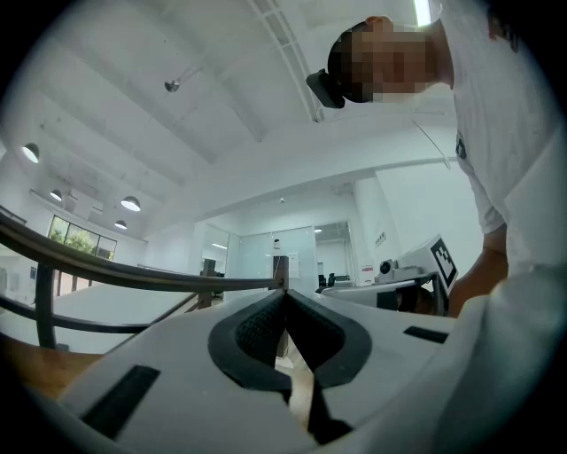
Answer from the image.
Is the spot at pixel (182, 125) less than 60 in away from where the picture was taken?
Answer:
No
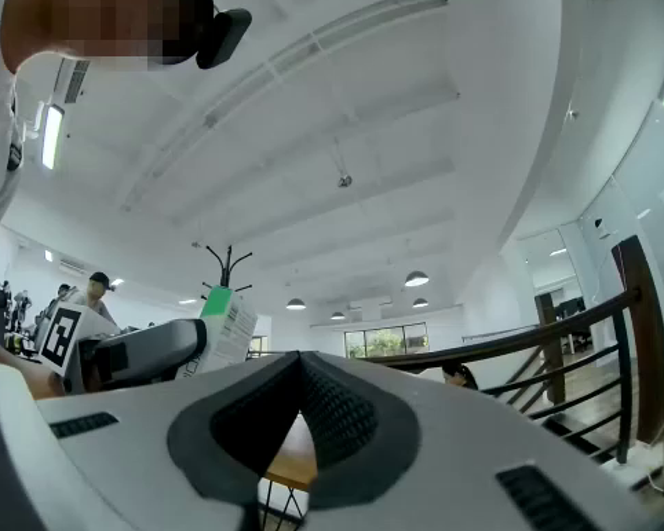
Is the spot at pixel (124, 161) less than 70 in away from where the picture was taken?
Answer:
No
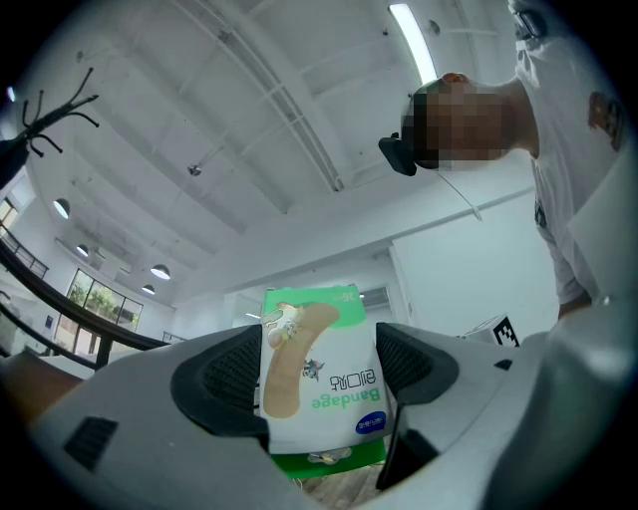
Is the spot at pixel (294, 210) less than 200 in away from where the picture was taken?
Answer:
Yes
